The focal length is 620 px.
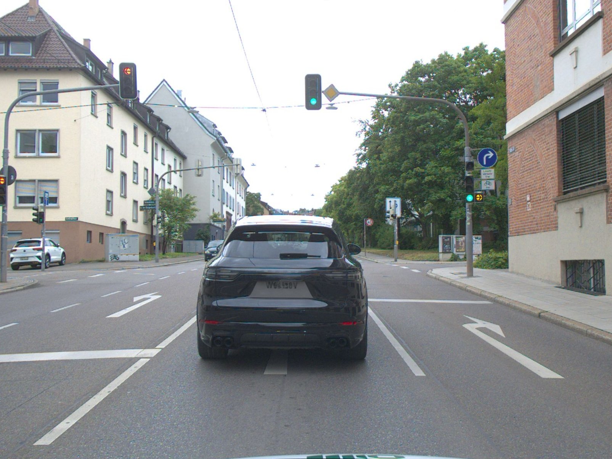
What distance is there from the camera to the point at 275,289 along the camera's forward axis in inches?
255

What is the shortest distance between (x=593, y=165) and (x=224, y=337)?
11361mm

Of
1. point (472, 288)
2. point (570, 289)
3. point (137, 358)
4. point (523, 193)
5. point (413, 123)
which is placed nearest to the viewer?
point (137, 358)

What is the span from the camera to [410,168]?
45.5 metres

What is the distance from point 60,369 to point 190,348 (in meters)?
1.61

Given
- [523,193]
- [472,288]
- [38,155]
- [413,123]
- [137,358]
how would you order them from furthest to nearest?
[413,123] → [38,155] → [523,193] → [472,288] → [137,358]

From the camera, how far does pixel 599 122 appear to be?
14086 mm

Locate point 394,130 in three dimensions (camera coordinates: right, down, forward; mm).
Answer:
(6416, -6805, 44298)

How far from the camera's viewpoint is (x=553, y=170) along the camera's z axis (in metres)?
16.4

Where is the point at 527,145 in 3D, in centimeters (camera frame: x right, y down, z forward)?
(663, -239, 1826)

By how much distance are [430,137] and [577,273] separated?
94.2 feet

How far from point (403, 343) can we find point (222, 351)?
2.61 metres

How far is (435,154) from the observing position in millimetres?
46968

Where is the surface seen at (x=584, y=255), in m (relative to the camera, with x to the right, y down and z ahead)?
(6.60, 0.59, 14.45)

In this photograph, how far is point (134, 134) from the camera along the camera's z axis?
161 ft

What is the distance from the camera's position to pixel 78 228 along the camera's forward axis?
37210mm

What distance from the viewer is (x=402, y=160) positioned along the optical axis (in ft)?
143

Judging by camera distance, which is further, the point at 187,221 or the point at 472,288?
the point at 187,221

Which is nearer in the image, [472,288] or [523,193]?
[472,288]

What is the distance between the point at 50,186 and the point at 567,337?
113 feet

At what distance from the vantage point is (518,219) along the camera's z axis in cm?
1913

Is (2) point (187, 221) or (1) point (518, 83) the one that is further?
(2) point (187, 221)

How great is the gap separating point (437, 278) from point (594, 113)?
293 inches
